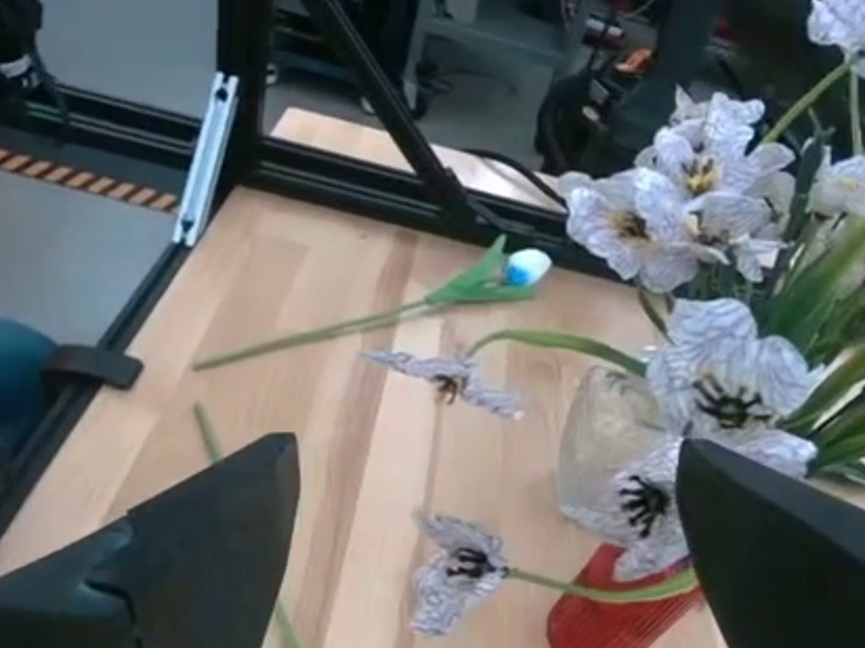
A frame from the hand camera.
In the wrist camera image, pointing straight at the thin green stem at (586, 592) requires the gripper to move down.
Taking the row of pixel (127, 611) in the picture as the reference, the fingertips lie above it.
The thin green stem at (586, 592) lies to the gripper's right.
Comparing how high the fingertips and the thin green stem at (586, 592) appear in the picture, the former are higher.
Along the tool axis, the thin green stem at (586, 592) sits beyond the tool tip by 183 millimeters.
